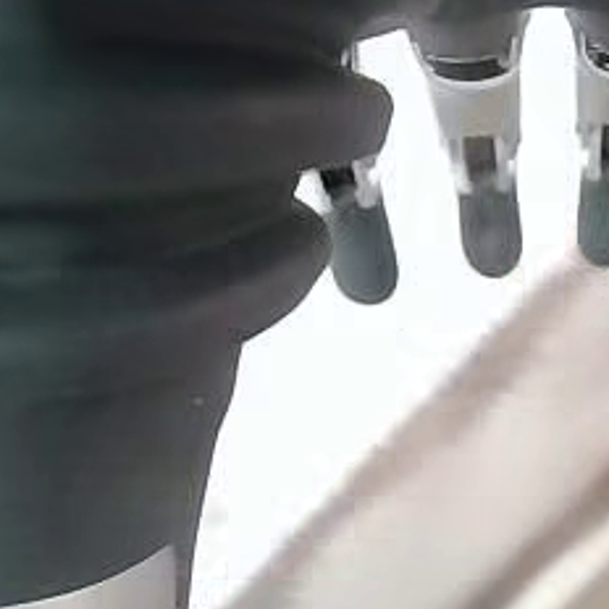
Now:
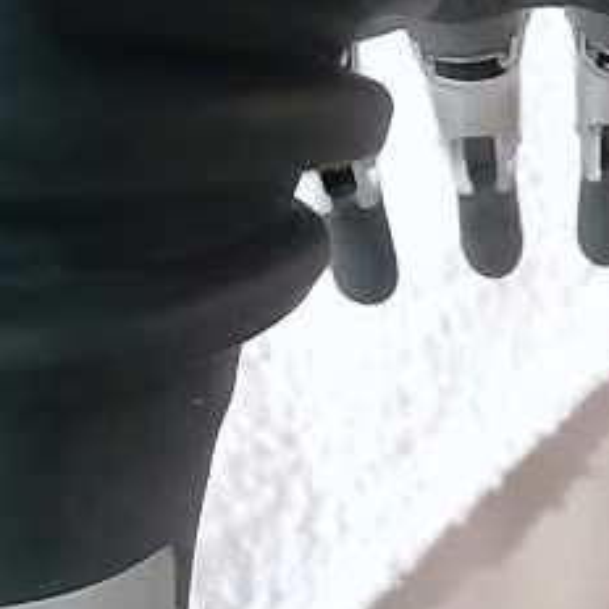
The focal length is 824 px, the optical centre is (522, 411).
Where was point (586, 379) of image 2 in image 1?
[536, 272]
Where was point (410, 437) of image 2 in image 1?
[379, 326]
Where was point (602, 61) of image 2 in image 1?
on the gripper
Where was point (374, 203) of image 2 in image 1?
on the gripper
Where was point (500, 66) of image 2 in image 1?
on the gripper
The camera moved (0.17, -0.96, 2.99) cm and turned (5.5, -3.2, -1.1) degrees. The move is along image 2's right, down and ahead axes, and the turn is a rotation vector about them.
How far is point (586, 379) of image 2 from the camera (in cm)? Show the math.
Match in image 1: (536, 272)
Lens distortion: small
Corrected for the turn = (536, 272) rotated by (-5.5, 3.2, 1.1) degrees = (584, 353)
Parallax in y = 353 - 379 = -26 px
Pixels from centre = 353 - 411 = -58 px
Depth = (focal length * move down - pixels from centre * move ahead) / parallax = (824 * (-0.96) - (-58) * 2.99) / (-26) = (-791.04 - (-173.42)) / (-26) = -617.62 / (-26) = 23.8 cm
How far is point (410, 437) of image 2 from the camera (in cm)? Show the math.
Match in image 1: (379, 326)
Lens distortion: small
Corrected for the turn = (379, 326) rotated by (-5.5, 3.2, 1.1) degrees = (428, 404)
Parallax in y = 404 - 437 = -33 px
Pixels from centre = 404 - 411 = -7 px
Depth = (focal length * move down - pixels from centre * move ahead) / parallax = (824 * (-0.96) - (-7) * 2.99) / (-33) = (-791.04 - (-20.93)) / (-33) = -770.11 / (-33) = 23.3 cm
